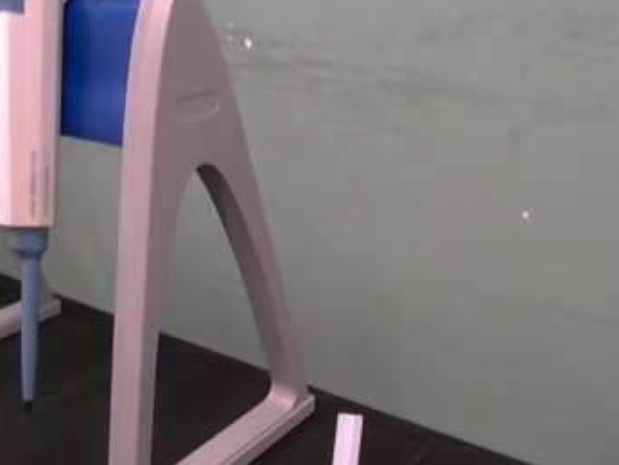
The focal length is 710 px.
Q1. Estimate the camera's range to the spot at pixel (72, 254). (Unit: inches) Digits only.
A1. 43.2

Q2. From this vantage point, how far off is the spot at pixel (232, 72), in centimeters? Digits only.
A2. 80.4

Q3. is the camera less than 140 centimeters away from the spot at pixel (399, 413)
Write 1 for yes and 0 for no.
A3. 1

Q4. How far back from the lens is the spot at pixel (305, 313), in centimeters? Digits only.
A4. 85.4

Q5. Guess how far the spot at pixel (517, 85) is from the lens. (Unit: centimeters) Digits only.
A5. 62.4

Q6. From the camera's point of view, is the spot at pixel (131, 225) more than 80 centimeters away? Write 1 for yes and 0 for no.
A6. 0

